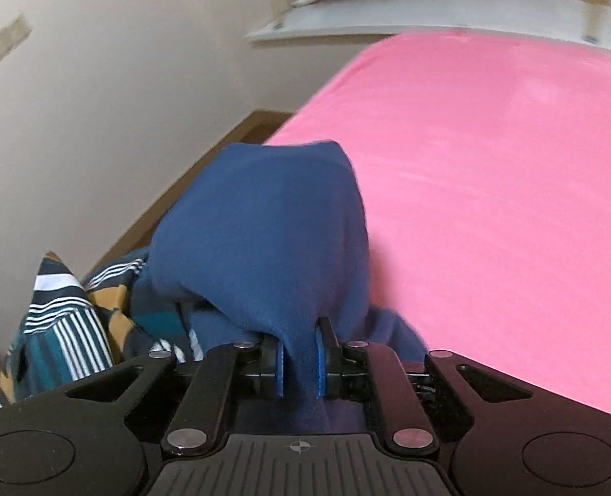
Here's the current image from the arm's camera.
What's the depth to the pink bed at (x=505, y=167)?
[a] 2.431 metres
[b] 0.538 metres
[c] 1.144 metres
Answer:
b
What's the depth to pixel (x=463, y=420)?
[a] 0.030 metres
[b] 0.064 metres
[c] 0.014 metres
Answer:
b
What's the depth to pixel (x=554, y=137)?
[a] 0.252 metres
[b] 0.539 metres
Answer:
b
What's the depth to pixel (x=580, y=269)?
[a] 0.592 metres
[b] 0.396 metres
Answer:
b
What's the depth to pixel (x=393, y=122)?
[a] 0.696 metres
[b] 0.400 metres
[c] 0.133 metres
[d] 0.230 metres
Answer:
a
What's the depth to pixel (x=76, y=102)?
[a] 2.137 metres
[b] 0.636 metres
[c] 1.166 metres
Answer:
c
